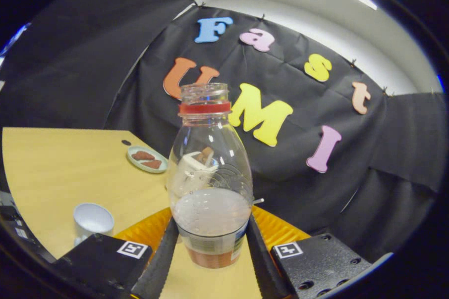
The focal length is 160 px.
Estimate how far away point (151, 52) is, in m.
0.984
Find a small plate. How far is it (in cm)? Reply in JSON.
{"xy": [133, 149], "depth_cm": 72.9}
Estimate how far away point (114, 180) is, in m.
0.487
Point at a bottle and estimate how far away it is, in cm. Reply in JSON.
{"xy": [210, 188], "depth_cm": 9.2}
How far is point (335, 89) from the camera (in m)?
0.784
